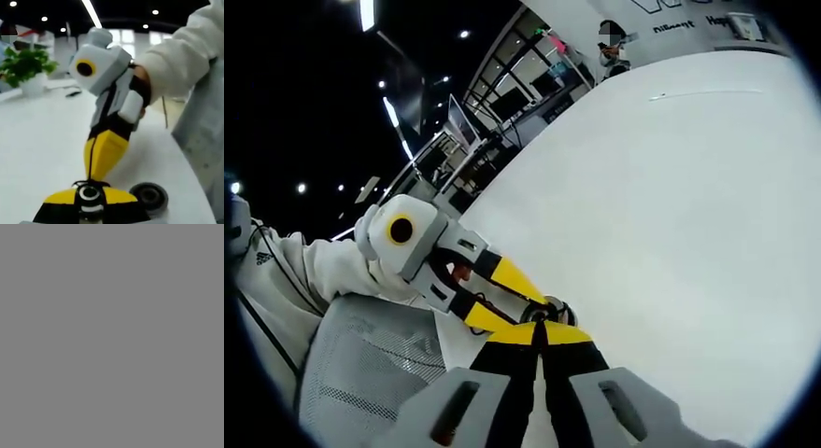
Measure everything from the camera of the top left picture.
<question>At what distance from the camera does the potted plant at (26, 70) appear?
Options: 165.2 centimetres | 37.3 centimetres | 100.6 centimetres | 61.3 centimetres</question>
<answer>61.3 centimetres</answer>
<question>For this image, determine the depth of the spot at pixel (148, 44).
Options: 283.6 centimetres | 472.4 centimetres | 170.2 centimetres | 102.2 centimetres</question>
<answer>472.4 centimetres</answer>
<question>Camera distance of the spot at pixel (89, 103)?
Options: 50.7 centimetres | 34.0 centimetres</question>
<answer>50.7 centimetres</answer>
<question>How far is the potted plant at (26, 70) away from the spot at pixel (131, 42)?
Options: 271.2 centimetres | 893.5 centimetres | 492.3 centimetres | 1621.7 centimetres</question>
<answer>492.3 centimetres</answer>
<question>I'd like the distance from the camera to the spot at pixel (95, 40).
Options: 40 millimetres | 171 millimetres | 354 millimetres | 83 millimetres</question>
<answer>171 millimetres</answer>
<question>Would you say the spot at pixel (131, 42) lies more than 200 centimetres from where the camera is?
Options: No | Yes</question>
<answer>Yes</answer>
